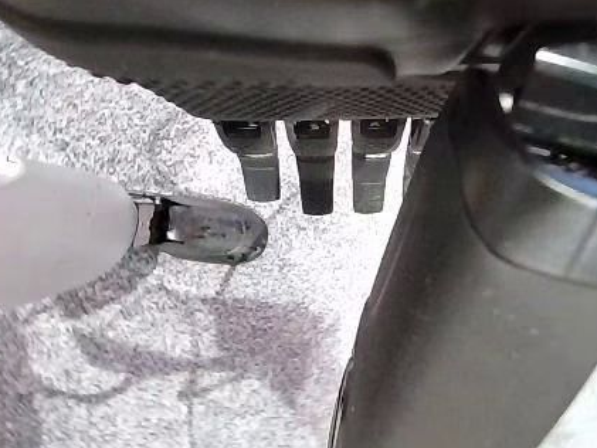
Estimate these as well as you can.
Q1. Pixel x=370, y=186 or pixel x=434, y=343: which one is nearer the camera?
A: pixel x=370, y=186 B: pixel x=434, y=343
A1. B

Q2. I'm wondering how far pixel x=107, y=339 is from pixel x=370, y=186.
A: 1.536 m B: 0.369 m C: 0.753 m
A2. B

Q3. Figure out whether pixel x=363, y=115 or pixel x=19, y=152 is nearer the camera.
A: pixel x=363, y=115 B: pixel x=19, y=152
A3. A

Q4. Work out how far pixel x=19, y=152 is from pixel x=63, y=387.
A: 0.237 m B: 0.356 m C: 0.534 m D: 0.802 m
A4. A

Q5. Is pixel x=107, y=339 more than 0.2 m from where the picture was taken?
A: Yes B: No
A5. A

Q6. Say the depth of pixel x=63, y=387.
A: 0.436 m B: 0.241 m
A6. A

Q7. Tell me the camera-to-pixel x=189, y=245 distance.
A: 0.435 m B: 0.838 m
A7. A

